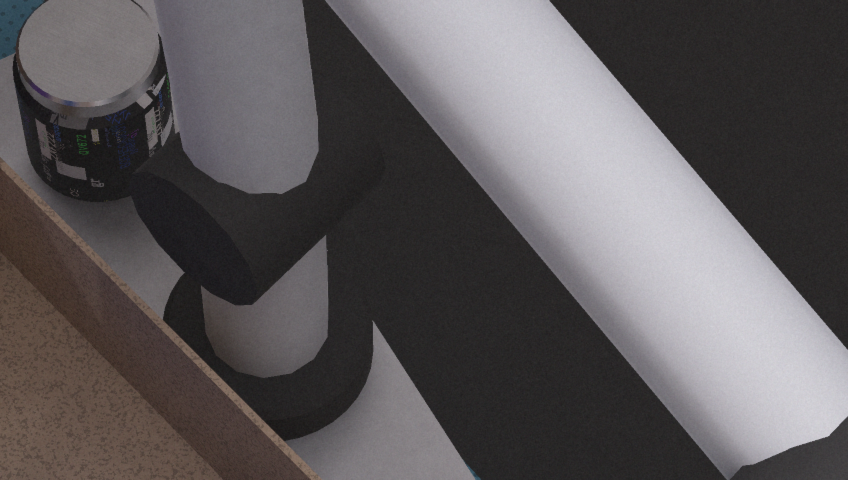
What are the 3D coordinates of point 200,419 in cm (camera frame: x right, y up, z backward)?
(-12.1, -9.7, -164.2)

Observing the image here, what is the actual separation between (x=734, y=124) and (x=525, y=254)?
0.22 metres

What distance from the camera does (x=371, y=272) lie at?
2.46m

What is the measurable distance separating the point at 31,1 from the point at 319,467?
0.36 meters

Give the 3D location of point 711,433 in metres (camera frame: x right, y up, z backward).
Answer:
(0.112, -0.076, -1.182)

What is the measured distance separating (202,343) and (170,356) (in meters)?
0.08

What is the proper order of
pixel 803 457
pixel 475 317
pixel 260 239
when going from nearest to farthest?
pixel 803 457, pixel 260 239, pixel 475 317

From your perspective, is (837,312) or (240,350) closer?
(240,350)

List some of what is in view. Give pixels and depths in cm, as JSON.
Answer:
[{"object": "jar", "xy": [91, 94], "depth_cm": 168.7}]

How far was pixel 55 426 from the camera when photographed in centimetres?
169.5

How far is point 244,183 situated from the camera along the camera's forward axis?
1503 mm

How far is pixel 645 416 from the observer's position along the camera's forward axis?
2.40 m

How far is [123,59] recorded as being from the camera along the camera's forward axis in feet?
5.57

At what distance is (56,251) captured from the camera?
1659 millimetres

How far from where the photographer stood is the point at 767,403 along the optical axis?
1.17 m

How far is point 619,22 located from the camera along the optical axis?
2587mm

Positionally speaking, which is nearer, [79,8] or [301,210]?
[301,210]

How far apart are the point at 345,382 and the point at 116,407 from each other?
0.13 m
